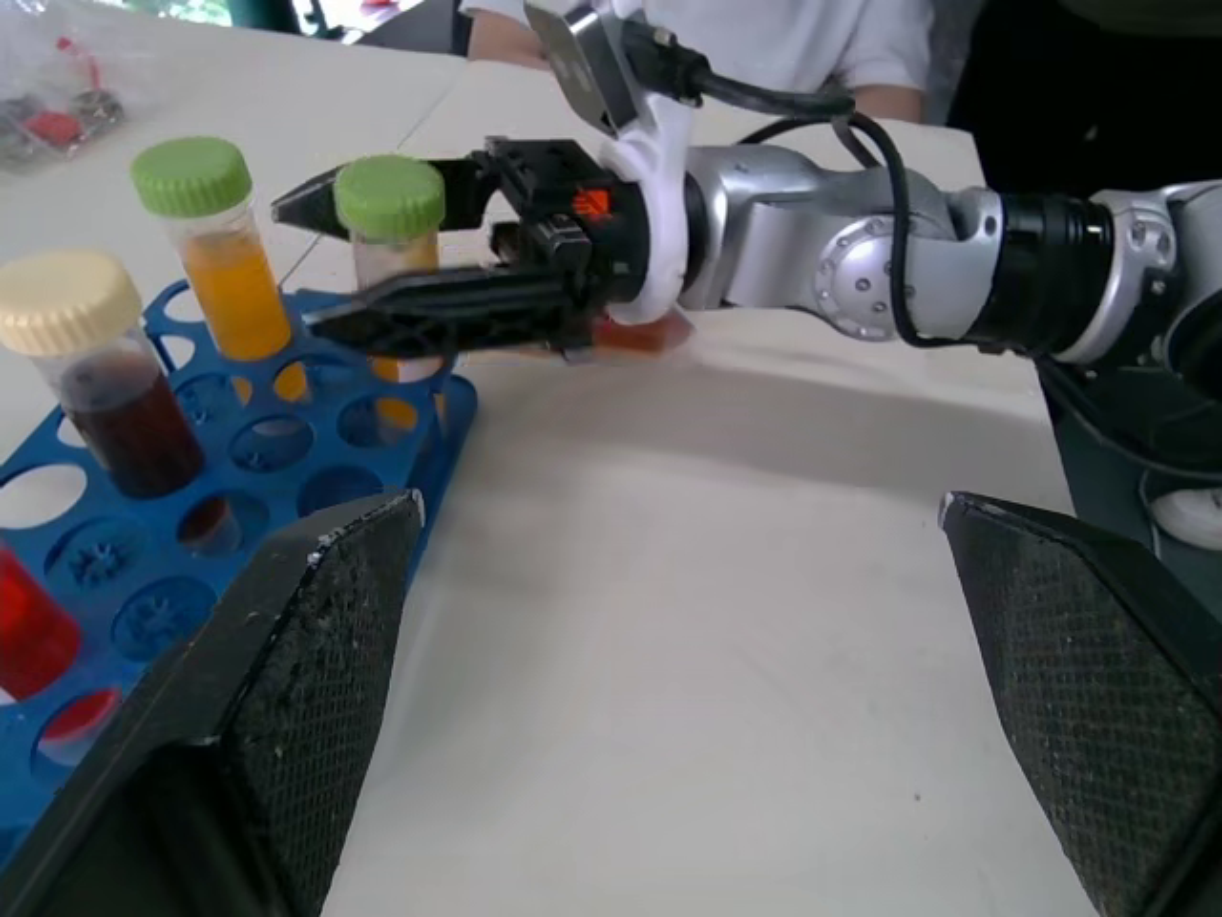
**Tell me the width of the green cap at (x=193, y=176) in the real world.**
0.034 metres.

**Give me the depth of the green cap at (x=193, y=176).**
0.240 metres.

